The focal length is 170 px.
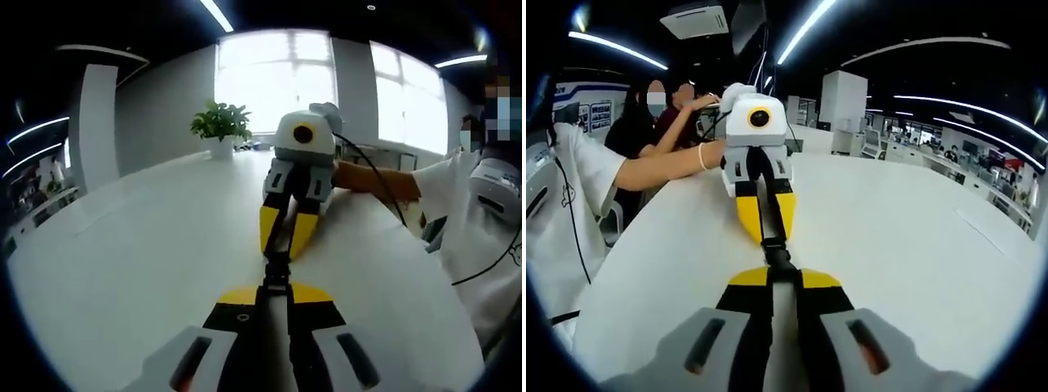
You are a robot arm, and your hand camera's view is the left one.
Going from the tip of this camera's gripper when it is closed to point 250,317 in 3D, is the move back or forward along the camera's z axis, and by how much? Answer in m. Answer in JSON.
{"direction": "back", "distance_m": 0.052}

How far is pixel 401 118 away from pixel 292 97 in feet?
5.649

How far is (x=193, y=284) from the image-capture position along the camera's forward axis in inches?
5.10

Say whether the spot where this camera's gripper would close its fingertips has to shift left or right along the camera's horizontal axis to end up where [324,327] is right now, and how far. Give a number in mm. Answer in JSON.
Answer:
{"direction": "right", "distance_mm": 28}

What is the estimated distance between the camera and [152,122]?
86.08 inches

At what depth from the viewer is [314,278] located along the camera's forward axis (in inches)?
5.31

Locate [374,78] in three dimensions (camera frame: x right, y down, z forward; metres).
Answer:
(1.528, -1.834, 1.626)

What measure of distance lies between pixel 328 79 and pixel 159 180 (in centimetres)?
247.1

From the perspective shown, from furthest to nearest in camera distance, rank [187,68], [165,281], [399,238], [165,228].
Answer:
[187,68]
[165,228]
[399,238]
[165,281]

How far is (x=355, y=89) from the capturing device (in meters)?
1.771

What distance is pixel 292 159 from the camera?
217 millimetres

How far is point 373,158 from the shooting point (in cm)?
203.9

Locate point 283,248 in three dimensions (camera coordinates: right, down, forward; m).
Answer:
(0.015, 0.045, 0.177)

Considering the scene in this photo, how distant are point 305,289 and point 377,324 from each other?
0.064m

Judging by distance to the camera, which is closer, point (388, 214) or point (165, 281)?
point (165, 281)

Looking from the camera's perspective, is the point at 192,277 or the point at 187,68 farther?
the point at 187,68

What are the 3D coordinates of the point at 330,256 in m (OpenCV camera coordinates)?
(0.062, 0.051, 0.160)

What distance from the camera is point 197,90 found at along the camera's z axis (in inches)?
78.64

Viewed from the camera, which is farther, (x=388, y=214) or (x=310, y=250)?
(x=388, y=214)

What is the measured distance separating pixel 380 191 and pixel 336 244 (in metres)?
0.214

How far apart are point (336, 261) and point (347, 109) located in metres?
2.454

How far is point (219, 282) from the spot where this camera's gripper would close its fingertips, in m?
0.044

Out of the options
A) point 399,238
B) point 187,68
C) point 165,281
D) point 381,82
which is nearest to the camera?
point 165,281

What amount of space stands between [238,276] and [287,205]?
0.330ft

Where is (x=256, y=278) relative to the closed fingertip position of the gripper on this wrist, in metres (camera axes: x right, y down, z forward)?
(-0.008, 0.012, 0.015)

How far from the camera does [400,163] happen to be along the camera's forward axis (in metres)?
1.993

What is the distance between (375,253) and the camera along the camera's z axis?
0.505 feet
